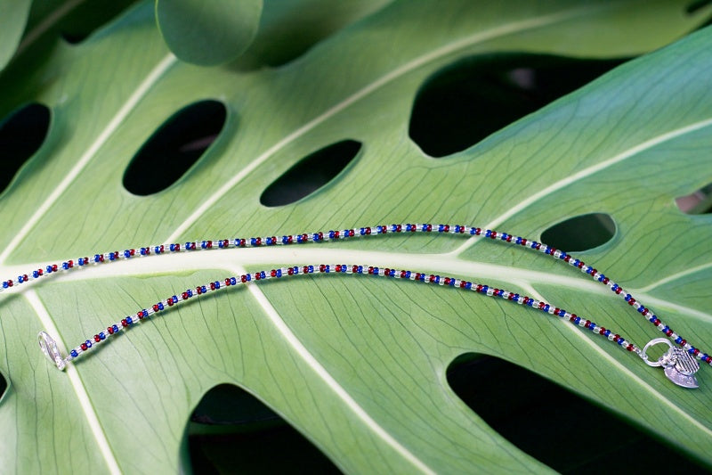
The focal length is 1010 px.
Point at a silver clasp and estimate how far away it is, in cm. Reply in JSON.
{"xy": [674, 364], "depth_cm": 26.6}
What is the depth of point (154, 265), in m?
0.28
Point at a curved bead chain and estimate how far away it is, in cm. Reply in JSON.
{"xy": [339, 268], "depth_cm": 27.7}
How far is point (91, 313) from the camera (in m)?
0.27
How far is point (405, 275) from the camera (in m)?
0.28
